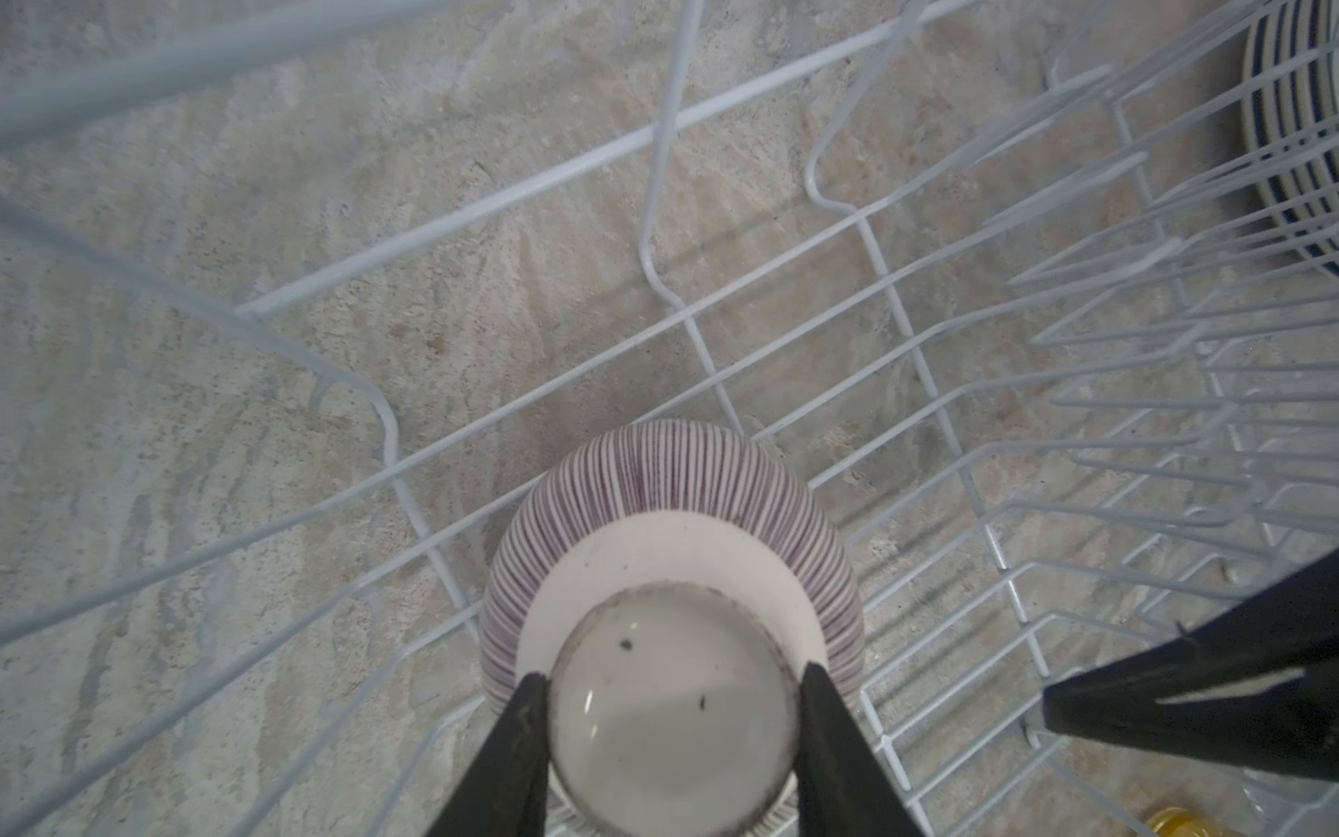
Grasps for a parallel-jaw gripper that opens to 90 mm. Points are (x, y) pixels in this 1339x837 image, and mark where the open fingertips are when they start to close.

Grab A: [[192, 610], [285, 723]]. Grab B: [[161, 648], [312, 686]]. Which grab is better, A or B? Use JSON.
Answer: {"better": "A", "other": "slips"}

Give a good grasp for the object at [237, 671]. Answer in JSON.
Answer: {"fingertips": [[214, 600], [294, 714]]}

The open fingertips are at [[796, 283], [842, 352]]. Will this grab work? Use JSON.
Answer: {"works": true}

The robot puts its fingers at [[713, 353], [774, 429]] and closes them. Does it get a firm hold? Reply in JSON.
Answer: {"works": false, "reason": "off_balance"}

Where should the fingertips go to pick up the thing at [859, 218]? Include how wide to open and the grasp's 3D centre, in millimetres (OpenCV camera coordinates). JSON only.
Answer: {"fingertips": [[791, 228], [903, 347]], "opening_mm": 70, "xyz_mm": [82, -56, 202]}

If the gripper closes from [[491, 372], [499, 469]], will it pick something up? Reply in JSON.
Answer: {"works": true}

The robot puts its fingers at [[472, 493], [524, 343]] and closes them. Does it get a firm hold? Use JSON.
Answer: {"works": false, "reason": "blocked"}

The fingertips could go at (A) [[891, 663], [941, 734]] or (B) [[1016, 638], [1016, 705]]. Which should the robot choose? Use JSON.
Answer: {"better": "A", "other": "misses"}

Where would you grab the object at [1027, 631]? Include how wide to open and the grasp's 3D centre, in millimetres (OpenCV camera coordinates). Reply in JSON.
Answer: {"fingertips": [[908, 732], [1027, 585]], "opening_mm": 87, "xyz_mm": [144, 98, 217]}

